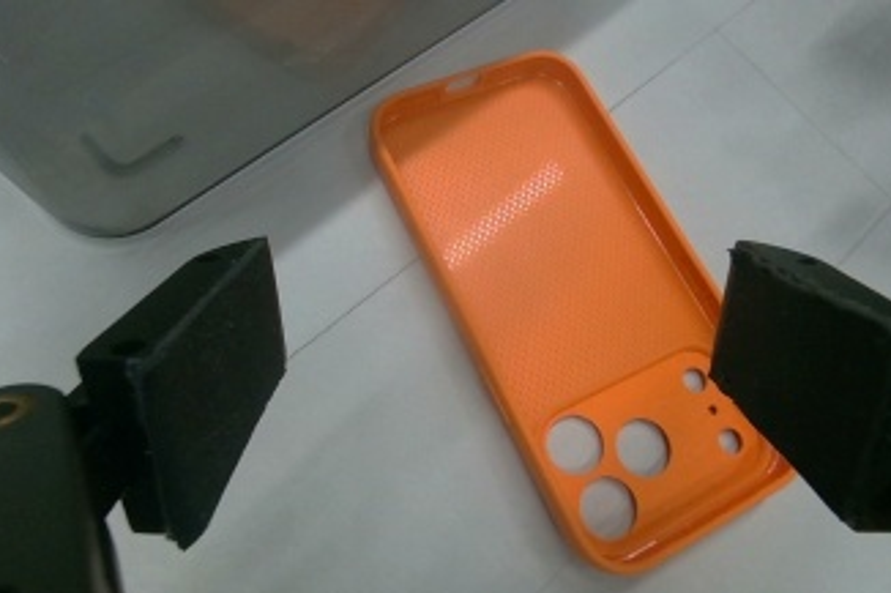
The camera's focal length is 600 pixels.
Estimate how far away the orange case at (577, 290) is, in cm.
18.0
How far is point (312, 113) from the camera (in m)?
0.184
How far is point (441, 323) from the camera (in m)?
0.177
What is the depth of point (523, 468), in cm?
16.8
